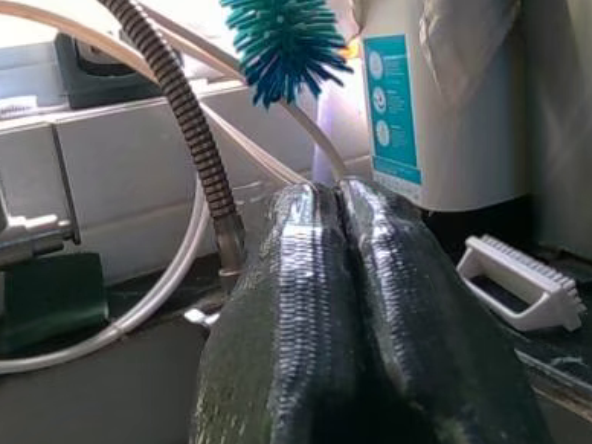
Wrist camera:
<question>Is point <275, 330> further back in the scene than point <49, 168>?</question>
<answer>no</answer>
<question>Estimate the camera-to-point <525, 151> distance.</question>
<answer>That's 15.1 inches.</answer>
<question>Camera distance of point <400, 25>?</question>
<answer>15.2 inches.</answer>
